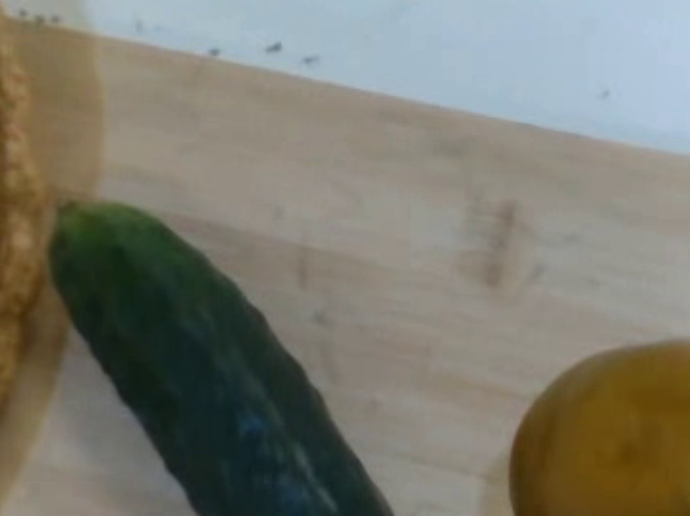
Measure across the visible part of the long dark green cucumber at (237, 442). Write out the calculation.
Real size ≈ 4.0 cm
Edge pixels: (175, 480), (319, 393)
Size in pixels = √((319 - 175)² + (480 - 393)²) = 168 px
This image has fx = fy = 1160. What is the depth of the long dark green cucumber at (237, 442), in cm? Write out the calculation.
Depth = focal length · real size / size in pixels = 1160 · 4.0 / 168 = 27.6 cm
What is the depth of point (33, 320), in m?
0.33
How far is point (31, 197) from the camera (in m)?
0.29
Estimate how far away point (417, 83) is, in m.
0.33
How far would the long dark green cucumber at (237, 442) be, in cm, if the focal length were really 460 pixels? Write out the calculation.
Depth = focal length · real size / size in pixels = 460 · 4.0 / 168 = 11.0 cm
